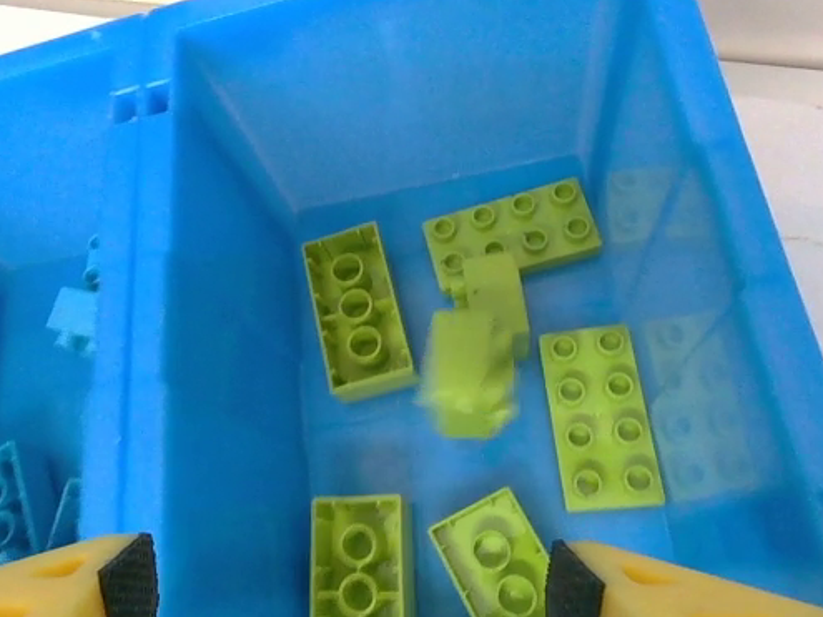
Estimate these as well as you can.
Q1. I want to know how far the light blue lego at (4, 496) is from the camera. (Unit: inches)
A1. Around 10.3 in.

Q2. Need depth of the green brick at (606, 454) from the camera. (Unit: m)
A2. It's roughly 0.223 m from the lens.

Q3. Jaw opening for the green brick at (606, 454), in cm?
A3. I'd say 3.1 cm.

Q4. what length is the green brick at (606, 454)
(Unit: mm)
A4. That's around 63 mm.

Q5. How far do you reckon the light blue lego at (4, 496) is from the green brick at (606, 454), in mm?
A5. ~231 mm

